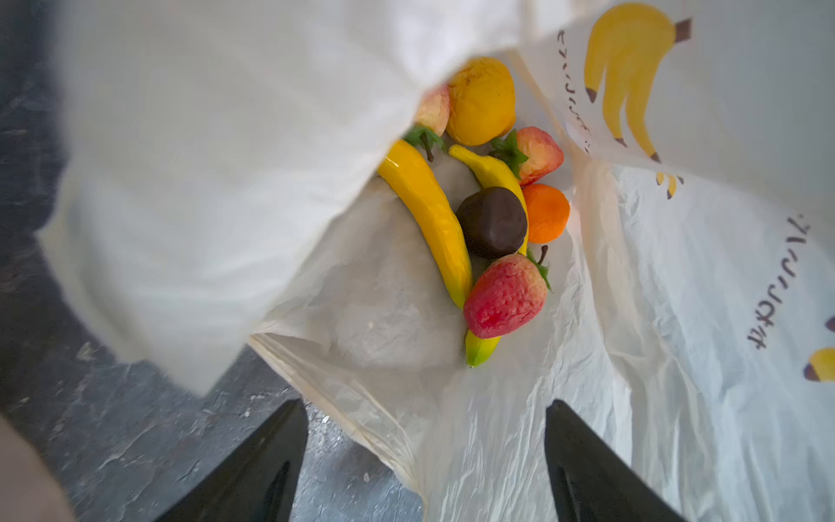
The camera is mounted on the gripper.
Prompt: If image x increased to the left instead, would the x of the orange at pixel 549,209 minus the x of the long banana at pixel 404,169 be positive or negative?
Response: negative

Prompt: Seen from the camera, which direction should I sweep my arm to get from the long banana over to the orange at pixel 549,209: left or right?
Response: right

